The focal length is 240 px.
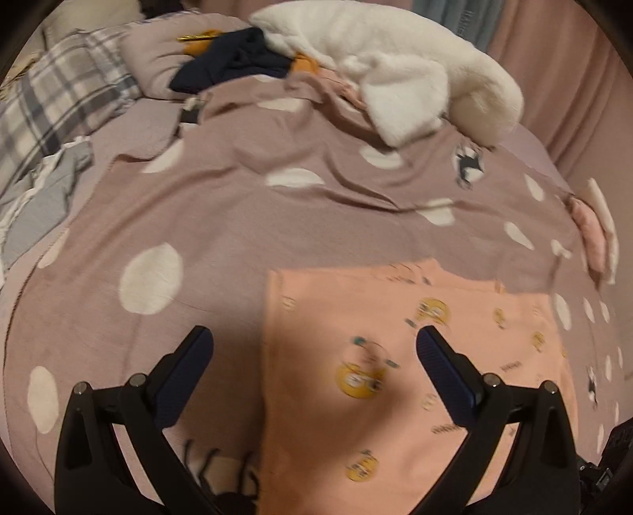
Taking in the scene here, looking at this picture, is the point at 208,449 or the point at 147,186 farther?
the point at 147,186

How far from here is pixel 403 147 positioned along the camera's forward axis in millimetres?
354

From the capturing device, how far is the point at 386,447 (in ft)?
0.369

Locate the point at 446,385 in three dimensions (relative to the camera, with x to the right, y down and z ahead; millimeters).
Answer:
(49, 48, 74)

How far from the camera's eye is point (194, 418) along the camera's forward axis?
4.78 inches

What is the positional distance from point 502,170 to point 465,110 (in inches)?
5.45

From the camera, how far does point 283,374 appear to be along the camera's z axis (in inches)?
5.57

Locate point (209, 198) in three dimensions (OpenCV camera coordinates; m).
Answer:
(-0.113, -0.064, 0.232)

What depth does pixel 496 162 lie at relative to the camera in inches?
14.09

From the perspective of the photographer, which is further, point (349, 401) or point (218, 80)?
point (218, 80)

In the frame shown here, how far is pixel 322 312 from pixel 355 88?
0.356 metres

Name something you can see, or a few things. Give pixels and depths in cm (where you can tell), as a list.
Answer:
- plaid pillow (59, 107)
- small peach garment (396, 357): 16.0 cm
- mauve dotted blanket (237, 222): 22.1 cm
- white fluffy garment (396, 79): 29.5 cm

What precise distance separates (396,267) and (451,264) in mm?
83

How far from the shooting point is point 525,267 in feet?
0.898

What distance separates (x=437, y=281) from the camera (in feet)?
0.729

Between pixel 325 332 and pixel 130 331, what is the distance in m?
0.154

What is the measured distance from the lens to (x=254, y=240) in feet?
0.702

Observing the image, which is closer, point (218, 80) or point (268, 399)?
point (268, 399)
